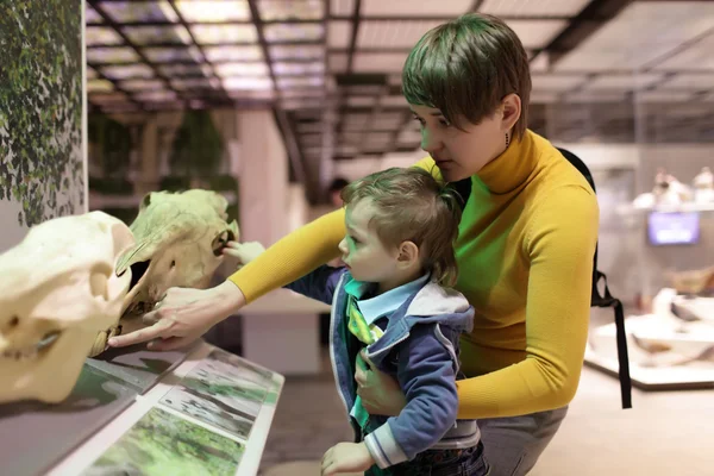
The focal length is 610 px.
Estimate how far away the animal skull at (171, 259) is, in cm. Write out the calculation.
Opposite edges: (149, 193), (149, 310)
Real size ≈ 27.9 cm
Size in the image = 310 − 193 = 117 px
Depth = focal length × real size ÷ size in the image = 610 × 27.9 ÷ 117 = 145.5 cm
